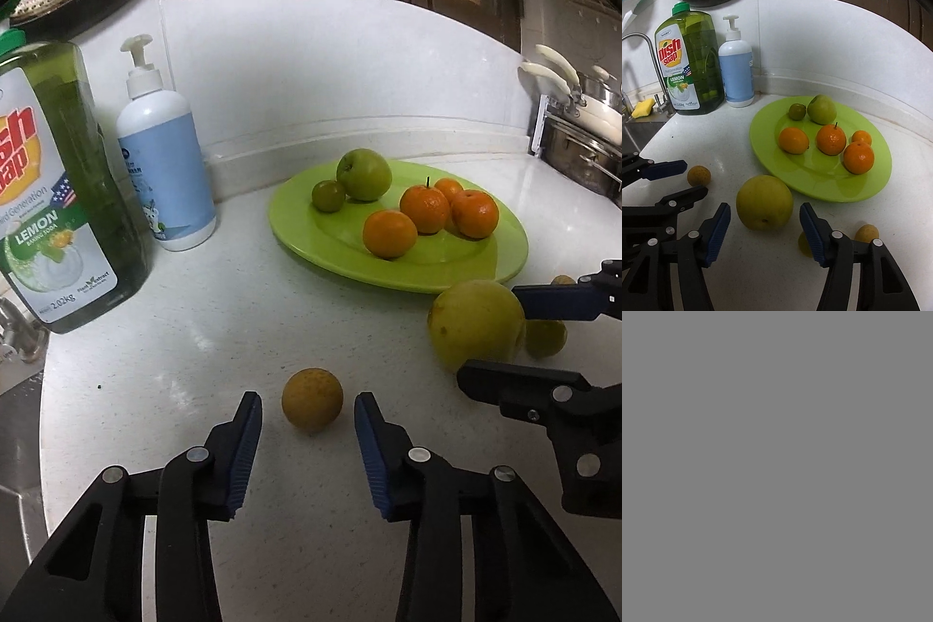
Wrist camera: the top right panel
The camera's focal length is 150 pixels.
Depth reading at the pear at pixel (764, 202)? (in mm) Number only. 106
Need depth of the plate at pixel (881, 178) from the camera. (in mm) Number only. 157
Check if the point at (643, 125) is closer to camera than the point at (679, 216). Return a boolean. false
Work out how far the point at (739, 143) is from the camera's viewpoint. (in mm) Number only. 212
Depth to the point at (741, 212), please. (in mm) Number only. 110
